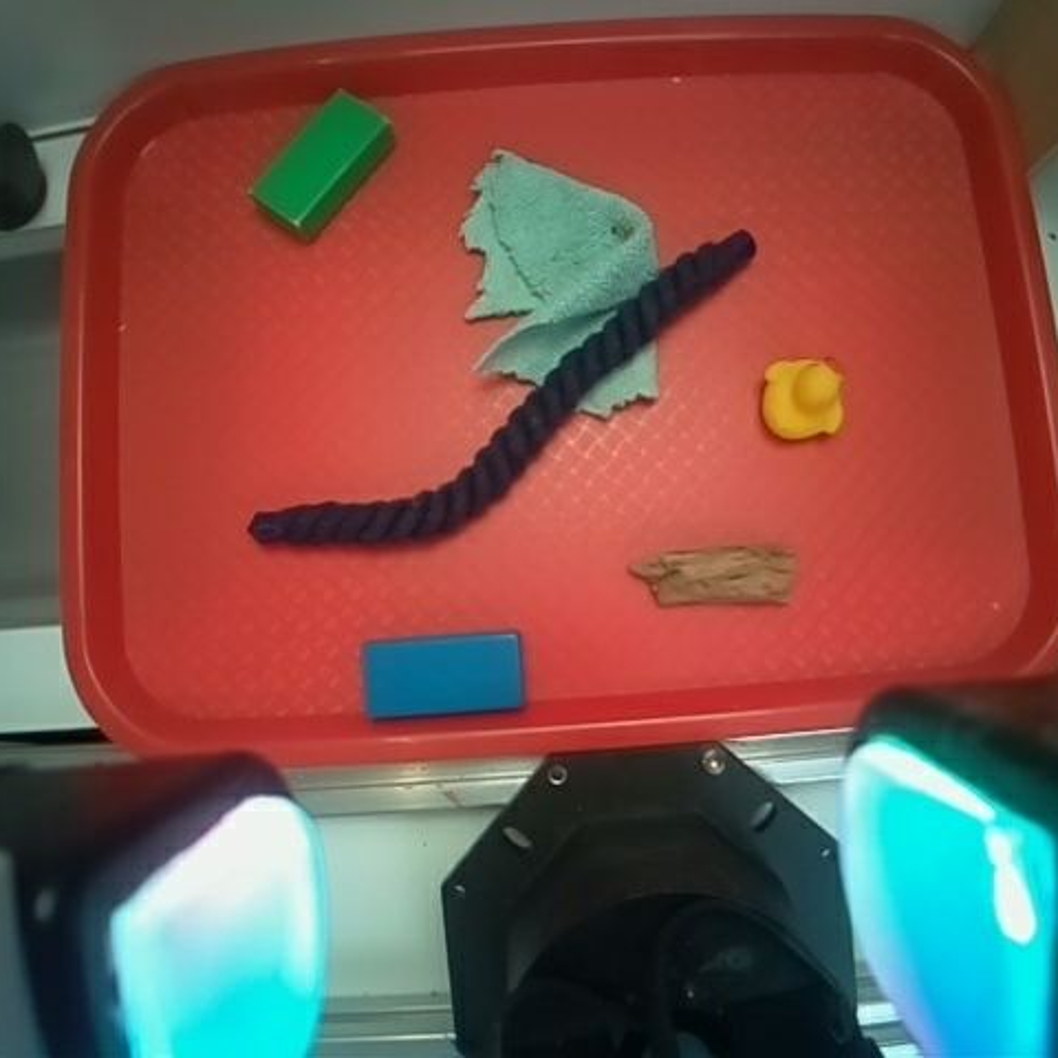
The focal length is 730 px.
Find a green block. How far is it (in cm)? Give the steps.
Location: (347, 137)
Endpoints: (277, 218), (373, 109)
Apparent size = √((373 - 277)² + (218 - 109)²) = 145 px
Actual size ≈ 5.9 cm
Depth = focal length × actual size / apparent size = 730 × 5.9 / 145 = 29.7 cm
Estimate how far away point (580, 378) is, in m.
0.282
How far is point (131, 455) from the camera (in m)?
0.281
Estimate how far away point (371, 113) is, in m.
0.285
